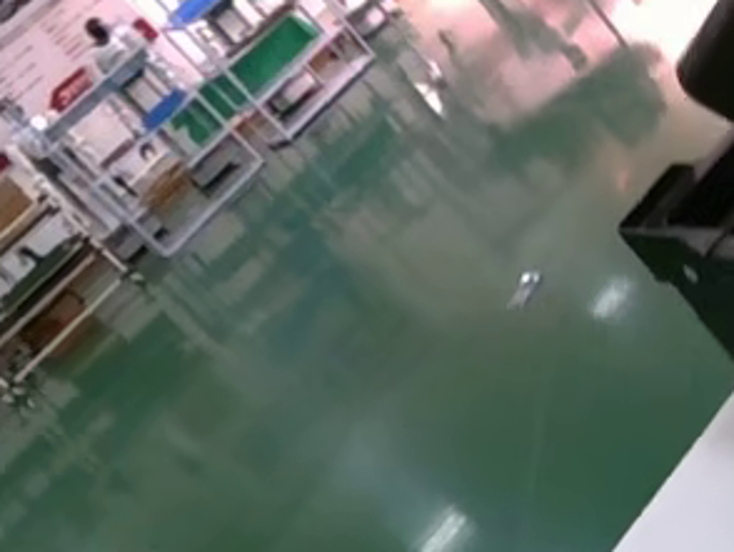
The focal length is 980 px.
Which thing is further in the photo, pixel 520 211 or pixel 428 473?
pixel 520 211

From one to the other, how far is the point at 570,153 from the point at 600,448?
1.593 metres

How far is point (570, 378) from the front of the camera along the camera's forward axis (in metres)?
2.522

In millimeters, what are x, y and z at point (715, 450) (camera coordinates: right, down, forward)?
(220, 111, 610)

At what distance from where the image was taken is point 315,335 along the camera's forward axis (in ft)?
12.998

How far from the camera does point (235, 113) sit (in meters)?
6.314

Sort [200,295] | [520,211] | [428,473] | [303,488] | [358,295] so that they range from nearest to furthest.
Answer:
[428,473]
[303,488]
[520,211]
[358,295]
[200,295]

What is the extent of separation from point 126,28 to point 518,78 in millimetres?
2955

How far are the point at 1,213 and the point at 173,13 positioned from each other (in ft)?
5.294

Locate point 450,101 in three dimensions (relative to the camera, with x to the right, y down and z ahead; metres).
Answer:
(0.447, -0.929, 5.154)

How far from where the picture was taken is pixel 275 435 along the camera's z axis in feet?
11.576

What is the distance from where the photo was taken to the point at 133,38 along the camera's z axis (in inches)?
250.65

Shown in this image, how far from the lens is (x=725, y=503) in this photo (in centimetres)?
57.1

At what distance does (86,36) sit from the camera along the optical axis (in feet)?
21.641

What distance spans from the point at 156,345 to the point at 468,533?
3.277 metres

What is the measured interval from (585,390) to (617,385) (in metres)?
0.101

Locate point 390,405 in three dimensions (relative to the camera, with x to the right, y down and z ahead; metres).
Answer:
(0.080, 0.398, 3.097)

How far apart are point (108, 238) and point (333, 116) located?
1600 mm

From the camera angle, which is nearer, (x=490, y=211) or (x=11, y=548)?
(x=490, y=211)

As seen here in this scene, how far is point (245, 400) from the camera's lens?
12.968 feet

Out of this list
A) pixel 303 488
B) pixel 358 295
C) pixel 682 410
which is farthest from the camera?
pixel 358 295

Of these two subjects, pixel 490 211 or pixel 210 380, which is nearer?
pixel 490 211

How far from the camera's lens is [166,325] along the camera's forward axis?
213.10 inches
